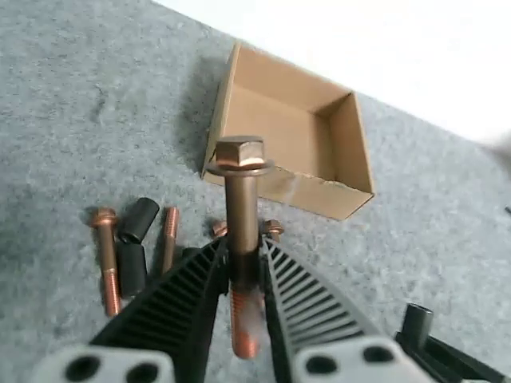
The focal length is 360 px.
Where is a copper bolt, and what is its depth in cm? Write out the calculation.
Location: (105, 219)
Edge pixels: (104, 207), (108, 314)
Apparent span = sqrt((108 - 104)^2 + (314 - 207)^2) = 107 px
Physical span ≈ 7.3 cm
Distance = focal length * physical span / apparent span = 360 * 7.3 / 107 = 24.6 cm
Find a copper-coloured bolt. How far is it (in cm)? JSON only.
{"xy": [220, 225], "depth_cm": 29.1}
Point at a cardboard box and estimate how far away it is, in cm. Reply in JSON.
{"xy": [306, 116], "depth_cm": 43.6}
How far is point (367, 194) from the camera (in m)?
0.324
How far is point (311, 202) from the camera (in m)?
0.334
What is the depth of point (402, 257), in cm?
37.0
